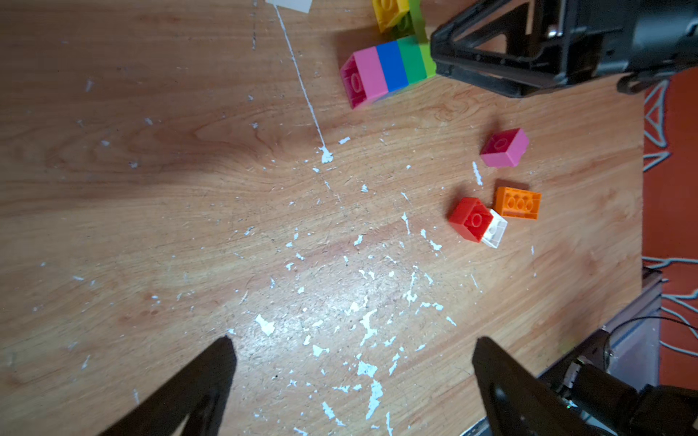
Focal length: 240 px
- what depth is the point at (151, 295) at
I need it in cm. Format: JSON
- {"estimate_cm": 16.8}
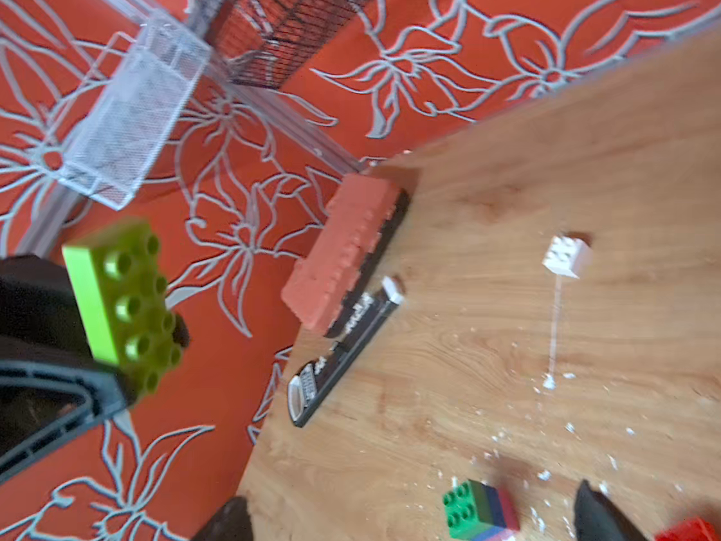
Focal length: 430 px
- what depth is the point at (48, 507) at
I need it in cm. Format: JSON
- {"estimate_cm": 69.9}
